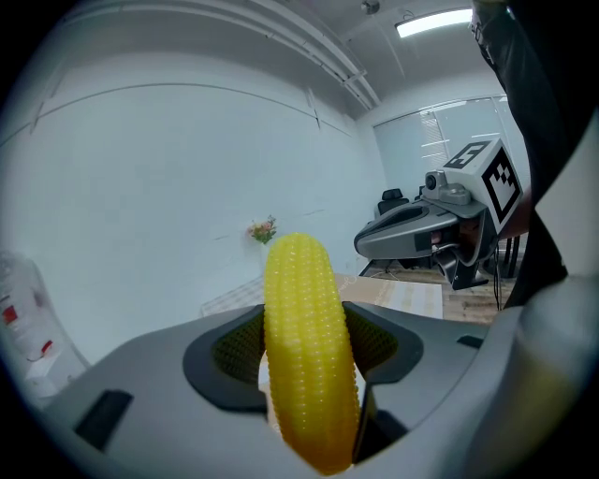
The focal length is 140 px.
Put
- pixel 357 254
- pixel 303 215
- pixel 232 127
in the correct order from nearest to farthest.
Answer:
pixel 232 127 < pixel 303 215 < pixel 357 254

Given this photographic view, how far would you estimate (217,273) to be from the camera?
2.272 feet

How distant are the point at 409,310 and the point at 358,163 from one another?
2247mm

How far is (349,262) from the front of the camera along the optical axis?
1641mm

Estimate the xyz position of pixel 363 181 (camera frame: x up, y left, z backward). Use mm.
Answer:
(887, -1007, -2046)

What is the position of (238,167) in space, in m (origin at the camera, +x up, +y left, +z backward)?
(0.432, 0.381, -0.781)

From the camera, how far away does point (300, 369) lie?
0.197ft

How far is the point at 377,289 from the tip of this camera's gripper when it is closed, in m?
0.480

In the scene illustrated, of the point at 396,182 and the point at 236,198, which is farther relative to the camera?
the point at 396,182

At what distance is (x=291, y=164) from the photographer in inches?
42.00

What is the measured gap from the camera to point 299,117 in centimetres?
115.3

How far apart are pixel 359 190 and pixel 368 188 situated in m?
0.407

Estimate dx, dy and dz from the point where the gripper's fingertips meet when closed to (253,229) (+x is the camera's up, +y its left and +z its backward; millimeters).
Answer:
(101, 280, -687)

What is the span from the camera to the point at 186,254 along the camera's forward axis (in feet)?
1.936

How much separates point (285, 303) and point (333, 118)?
233.8cm

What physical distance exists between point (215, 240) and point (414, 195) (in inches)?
107.39

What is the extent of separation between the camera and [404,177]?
1935 millimetres

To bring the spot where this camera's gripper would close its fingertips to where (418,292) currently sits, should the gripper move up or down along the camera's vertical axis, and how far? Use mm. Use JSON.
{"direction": "down", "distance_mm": 131}

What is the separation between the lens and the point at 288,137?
1.054 metres

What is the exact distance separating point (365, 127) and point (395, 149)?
2.249ft

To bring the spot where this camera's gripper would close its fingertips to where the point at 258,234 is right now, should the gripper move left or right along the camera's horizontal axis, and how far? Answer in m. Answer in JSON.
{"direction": "left", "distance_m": 0.245}

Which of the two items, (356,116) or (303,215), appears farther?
(356,116)

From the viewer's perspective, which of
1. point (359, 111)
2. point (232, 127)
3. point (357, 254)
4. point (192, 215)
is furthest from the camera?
point (359, 111)

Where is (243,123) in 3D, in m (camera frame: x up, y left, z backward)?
(0.800, 0.390, -0.785)

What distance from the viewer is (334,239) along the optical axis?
1431mm

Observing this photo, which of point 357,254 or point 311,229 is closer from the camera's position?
point 311,229

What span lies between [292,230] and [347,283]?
603 millimetres
